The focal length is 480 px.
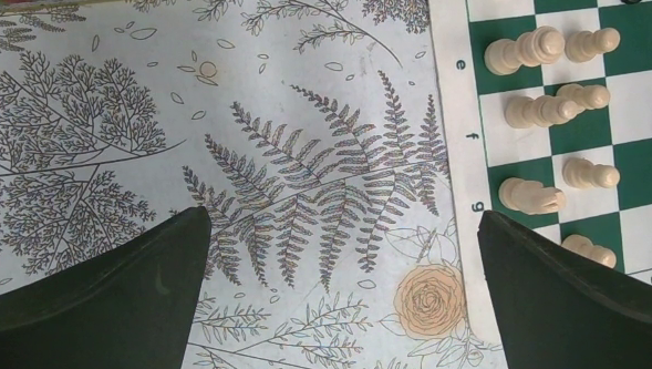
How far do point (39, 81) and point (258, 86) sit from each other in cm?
9.5

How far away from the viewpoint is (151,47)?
216 mm

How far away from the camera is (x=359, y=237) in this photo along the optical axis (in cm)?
23.8

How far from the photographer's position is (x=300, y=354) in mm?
241

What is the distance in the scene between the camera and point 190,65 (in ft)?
0.719

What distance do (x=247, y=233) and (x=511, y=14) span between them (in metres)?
0.171

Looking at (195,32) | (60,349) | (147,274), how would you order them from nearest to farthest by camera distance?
(60,349)
(147,274)
(195,32)

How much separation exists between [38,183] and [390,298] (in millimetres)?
173

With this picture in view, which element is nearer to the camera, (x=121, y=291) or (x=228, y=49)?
(x=121, y=291)

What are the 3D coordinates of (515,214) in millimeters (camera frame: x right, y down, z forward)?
(100, 16, 245)

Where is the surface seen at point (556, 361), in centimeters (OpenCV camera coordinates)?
(4.6, 3.6, 9.4)

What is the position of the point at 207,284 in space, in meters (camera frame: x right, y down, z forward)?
(-0.056, 0.047, 0.232)

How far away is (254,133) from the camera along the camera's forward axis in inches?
8.90

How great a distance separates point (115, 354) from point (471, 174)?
18.9 cm

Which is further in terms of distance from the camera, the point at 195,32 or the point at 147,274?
the point at 195,32

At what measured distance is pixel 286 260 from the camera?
23.5cm

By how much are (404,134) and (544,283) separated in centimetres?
14.3

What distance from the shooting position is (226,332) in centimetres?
23.6

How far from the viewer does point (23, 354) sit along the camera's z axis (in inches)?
2.67

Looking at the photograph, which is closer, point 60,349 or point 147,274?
point 60,349

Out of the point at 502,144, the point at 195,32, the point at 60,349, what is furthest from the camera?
the point at 502,144

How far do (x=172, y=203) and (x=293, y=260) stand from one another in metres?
0.063

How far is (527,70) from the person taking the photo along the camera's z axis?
0.237 meters
